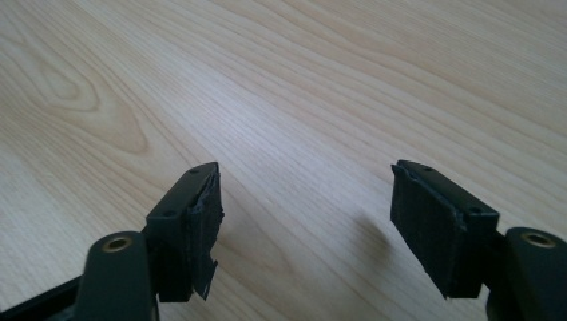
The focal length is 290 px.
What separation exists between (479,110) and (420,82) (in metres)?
0.033

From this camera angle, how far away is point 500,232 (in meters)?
0.115

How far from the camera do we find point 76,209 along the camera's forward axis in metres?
0.110

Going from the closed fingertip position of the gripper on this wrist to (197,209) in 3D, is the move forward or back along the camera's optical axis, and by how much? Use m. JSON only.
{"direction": "back", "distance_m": 0.042}

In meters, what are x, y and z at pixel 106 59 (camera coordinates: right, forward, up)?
(-0.093, 0.151, 0.054)

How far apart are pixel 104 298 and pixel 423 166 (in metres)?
0.085

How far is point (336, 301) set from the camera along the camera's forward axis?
0.097 m

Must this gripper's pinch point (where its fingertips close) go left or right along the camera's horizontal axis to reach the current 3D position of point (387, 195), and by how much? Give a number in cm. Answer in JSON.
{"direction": "right", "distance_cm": 3.4}

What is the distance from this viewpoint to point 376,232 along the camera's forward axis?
11.1cm

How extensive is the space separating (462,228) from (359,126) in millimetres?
80

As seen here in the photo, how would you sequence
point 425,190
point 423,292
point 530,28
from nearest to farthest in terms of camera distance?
point 425,190 < point 423,292 < point 530,28

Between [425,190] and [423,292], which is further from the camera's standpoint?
[423,292]

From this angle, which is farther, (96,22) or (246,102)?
(96,22)

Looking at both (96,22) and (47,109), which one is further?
(96,22)

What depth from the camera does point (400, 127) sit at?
140 millimetres

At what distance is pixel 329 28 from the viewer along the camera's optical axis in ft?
0.577

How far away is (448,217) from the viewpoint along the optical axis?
0.068m

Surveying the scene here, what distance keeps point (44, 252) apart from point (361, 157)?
127 mm

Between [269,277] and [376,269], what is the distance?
38mm

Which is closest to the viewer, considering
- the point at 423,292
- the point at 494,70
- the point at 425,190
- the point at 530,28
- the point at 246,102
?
the point at 425,190

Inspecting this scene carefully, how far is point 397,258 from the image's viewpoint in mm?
107

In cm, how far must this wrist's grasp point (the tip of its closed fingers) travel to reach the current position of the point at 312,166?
1.4

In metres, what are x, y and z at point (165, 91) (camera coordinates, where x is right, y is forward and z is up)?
(-0.058, 0.142, 0.034)

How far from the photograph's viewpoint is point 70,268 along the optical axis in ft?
0.325

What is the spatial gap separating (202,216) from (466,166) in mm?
119

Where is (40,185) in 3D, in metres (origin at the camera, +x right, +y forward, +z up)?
(-0.096, 0.114, -0.010)

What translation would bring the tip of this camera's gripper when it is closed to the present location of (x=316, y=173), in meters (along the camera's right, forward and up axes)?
(0.005, 0.011, 0.003)
